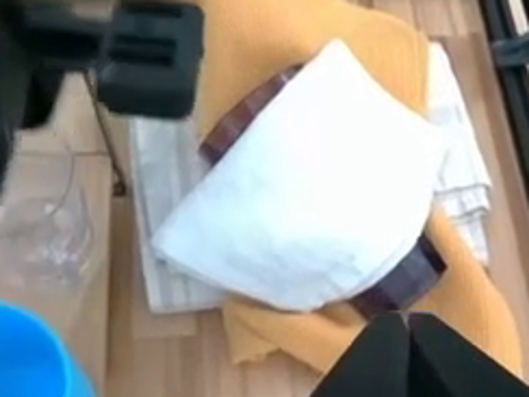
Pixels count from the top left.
Query: At which pixel can you see a white cloth, and how far away, in mm?
Result: 311,183, 410 mm
